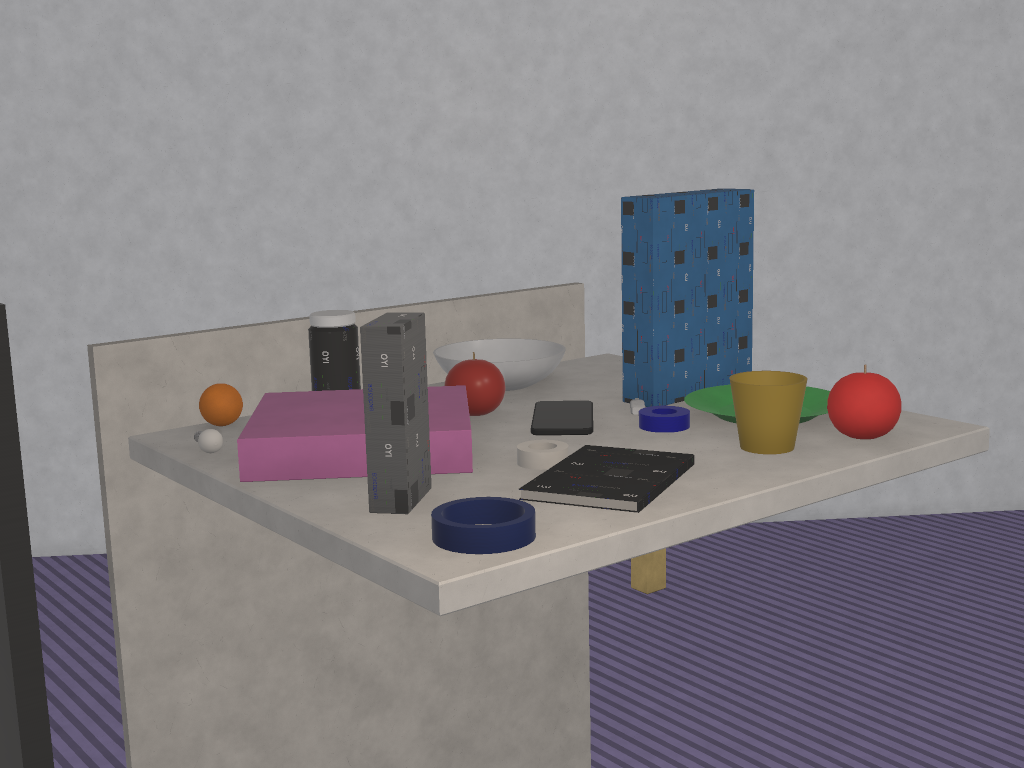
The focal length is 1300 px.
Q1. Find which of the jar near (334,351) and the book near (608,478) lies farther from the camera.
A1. The jar, I'd say.

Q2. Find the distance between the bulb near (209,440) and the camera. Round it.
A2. I'd estimate 149 cm.

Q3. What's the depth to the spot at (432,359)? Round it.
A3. It's about 194 cm away.

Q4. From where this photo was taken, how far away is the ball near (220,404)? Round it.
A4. About 161 cm.

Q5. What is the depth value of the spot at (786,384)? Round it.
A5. About 148 cm from the camera.

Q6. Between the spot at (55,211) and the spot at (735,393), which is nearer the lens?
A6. It looks like the spot at (735,393) is nearer.

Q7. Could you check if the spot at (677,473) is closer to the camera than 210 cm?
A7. yes

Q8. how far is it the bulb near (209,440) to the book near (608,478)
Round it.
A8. It comes to 48 cm.

